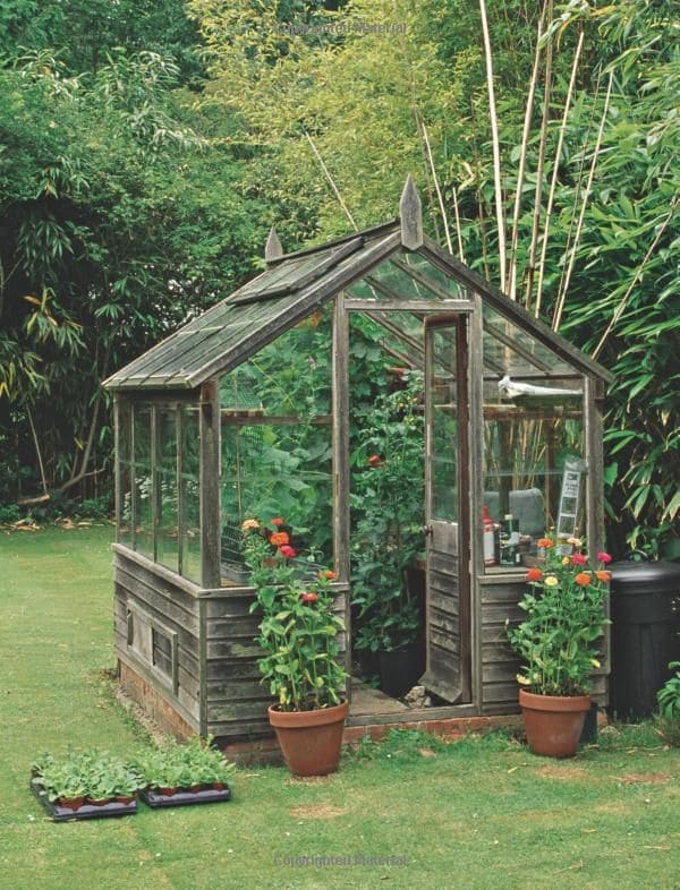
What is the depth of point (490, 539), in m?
6.371
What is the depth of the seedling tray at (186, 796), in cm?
538.7
